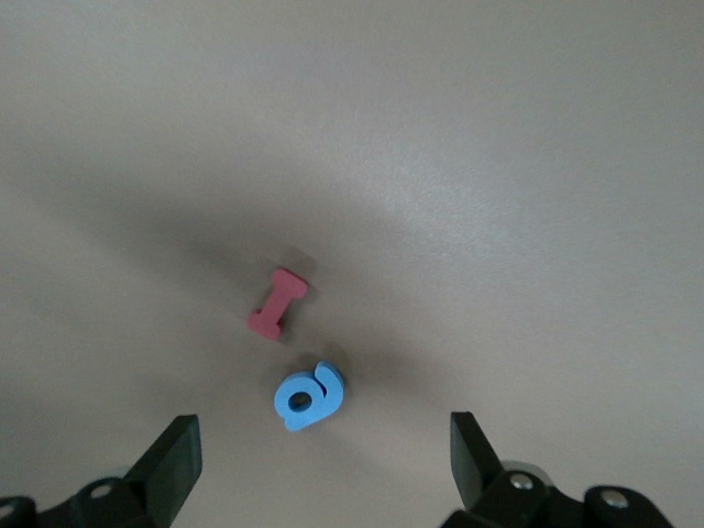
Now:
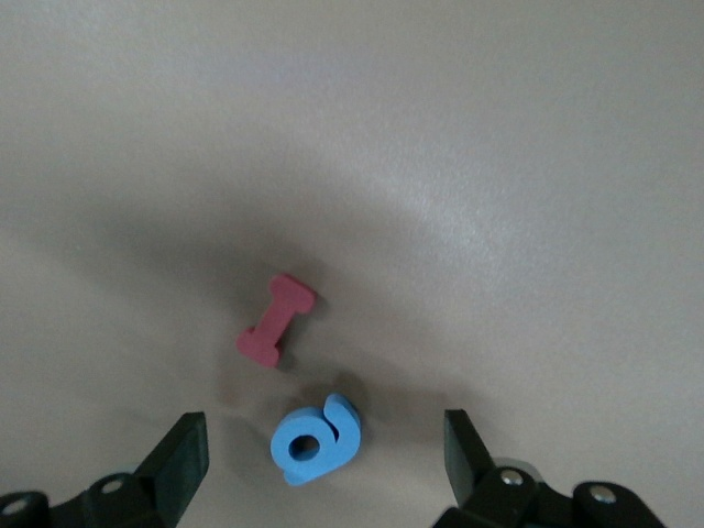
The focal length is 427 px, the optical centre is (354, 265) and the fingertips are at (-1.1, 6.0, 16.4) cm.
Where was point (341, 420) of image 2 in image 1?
[328, 380]
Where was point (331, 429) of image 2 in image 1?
[321, 387]
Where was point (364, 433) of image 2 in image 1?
[347, 390]
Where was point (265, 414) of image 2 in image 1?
[269, 375]
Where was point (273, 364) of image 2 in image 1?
[275, 338]
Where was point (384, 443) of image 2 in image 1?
[362, 398]
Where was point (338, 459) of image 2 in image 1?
[326, 410]
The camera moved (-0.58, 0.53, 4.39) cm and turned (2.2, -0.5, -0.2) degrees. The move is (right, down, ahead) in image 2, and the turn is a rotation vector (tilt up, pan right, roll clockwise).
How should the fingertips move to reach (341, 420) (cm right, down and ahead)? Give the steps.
In image 1: (328, 380)
Lens distortion: small
Without the rotation = (328, 380) rotated by (-2.2, 0.5, 0.2) degrees = (331, 398)
Shift in y = 398 - 420 = -22 px
Pixels from centre = 398 - 265 = 133 px
Depth = (focal length · move down - pixels from centre · move ahead) / shift = (427 · 0.53 - 133 · 4.39) / (-22) = (226.31 - 583.87) / (-22) = -357.56 / (-22) = 16.3 cm
Right of the camera = (x - centre x) · depth / focal length = (341 - 354) · 16.3 / 427 = -0.5 cm
Down from the camera = (y - centre y) · depth / focal length = (420 - 265) · 16.3 / 427 = 5.9 cm
From the fingertips = (right, down, depth) - fingertips = (-0.5, 5.9, 16.3) - (-1.1, 6.0, 16.4) = (0.6, -0.1, -0.1) cm
Between the fingers? yes
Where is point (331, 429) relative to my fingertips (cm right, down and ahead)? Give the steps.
In image 1: (321, 387)
Lens distortion: small
Without the rotation = (321, 387) rotated by (-2.2, 0.5, 0.2) degrees = (324, 405)
Shift in y = 405 - 429 = -24 px
Pixels from centre = 405 - 265 = 140 px
Depth = (focal length · move down - pixels from centre · move ahead) / shift = (427 · 0.53 - 140 · 4.39) / (-24) = (226.31 - 614.6) / (-24) = -388.29 / (-24) = 16.2 cm
Right of the camera = (x - centre x) · depth / focal length = (331 - 354) · 16.2 / 427 = -0.9 cm
Down from the camera = (y - centre y) · depth / focal length = (429 - 265) · 16.2 / 427 = 6.2 cm
From the fingertips = (right, down, depth) - fingertips = (-0.9, 6.2, 16.2) - (-1.1, 6.0, 16.4) = (0.2, 0.2, -0.2) cm
Between the fingers? yes
